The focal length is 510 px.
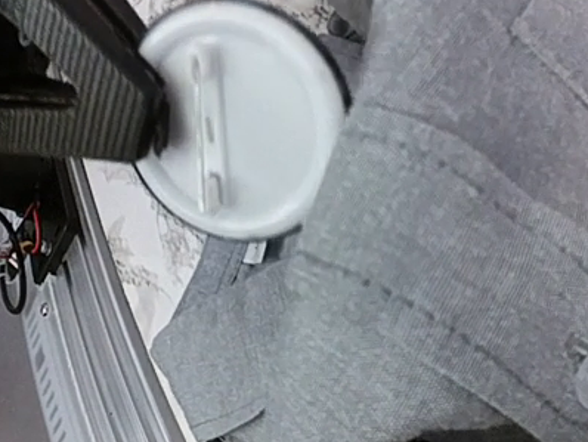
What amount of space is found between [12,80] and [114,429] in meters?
0.220

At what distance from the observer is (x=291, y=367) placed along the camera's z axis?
79 millimetres

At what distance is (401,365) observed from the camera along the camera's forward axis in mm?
73

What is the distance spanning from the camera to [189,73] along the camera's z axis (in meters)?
0.079

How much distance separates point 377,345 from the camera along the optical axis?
73 mm

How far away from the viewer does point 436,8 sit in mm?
90

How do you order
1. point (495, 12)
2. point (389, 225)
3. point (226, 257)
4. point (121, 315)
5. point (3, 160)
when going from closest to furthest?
point (389, 225), point (495, 12), point (226, 257), point (121, 315), point (3, 160)

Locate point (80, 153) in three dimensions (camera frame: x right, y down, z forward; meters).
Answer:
(-0.039, -0.012, 0.086)

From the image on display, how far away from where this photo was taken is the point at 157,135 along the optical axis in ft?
0.277

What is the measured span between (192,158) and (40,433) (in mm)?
338

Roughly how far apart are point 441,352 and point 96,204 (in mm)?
307

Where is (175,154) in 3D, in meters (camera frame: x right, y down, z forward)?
(-0.020, -0.011, 0.085)

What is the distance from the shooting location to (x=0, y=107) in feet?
0.281

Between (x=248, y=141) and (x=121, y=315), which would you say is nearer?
(x=248, y=141)

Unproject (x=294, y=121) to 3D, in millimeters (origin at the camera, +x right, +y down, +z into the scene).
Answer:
(0, -15, 76)

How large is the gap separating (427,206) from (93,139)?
0.188 feet

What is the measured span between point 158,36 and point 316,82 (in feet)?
0.092

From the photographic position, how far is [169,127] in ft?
0.275

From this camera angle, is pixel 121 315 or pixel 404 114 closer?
pixel 404 114

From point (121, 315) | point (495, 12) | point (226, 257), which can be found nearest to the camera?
point (495, 12)

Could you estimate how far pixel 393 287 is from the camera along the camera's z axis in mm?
73

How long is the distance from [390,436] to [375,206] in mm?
35

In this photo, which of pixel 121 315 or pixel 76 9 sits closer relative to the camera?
pixel 76 9
